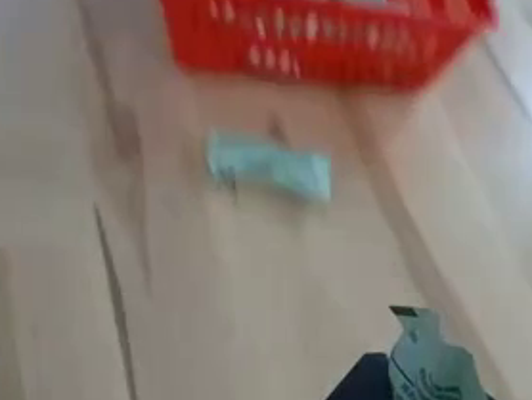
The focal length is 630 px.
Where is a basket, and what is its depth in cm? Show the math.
Position in the image: (318, 18)
Endpoints: (163, 16), (494, 16)
Size in pixels = 494 − 163 = 331 px
Actual size ≈ 14.4 cm
Depth = focal length × actual size / size in pixels = 630 × 14.4 / 331 = 27.4 cm
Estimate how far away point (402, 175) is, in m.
0.294
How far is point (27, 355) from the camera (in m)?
0.210
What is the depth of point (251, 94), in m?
0.292
